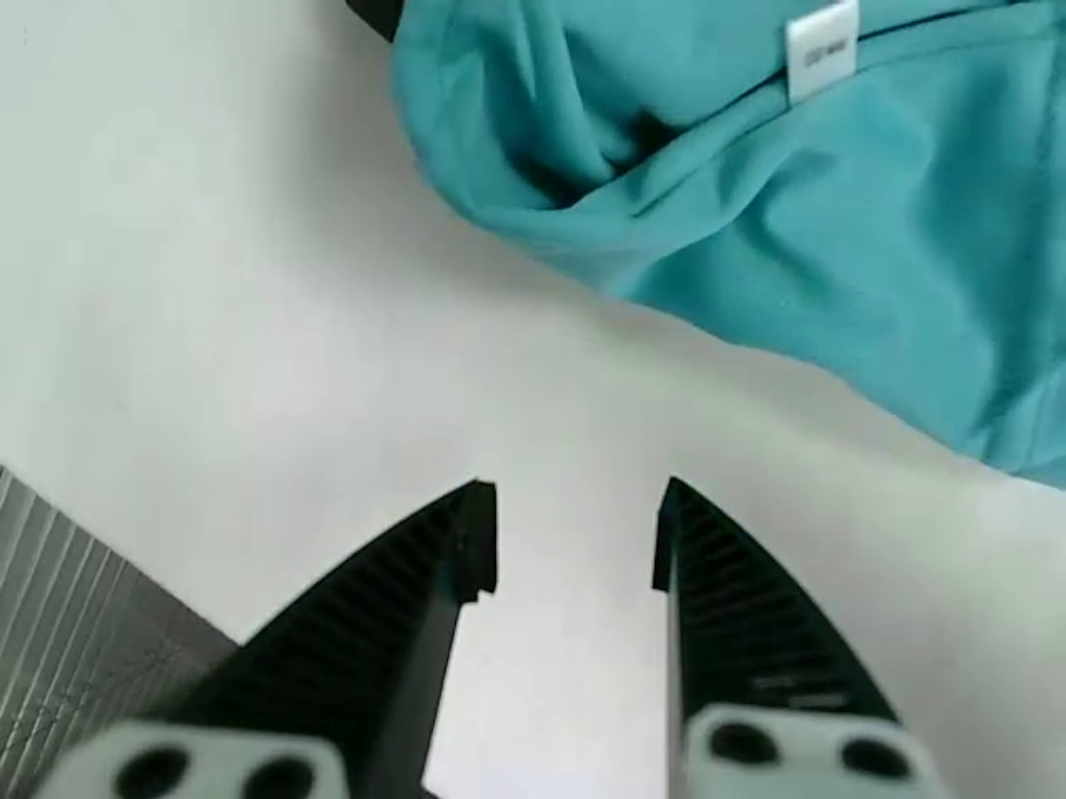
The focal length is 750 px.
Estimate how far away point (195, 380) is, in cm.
23.5
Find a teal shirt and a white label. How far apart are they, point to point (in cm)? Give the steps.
Teal shirt: at (868, 232), depth ≈ 14.2 cm
White label: at (823, 37), depth ≈ 13.0 cm
Difference in the image plane ≈ 3.4 cm
Depth difference = 14.2 - 13.0 = 1.2 cm
Straight-line distance = √(difference in the image plane² + depth difference²) = √(3.4² + 1.2²) = 3.6 cm
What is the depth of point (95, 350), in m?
0.245
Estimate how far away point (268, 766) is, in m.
0.072
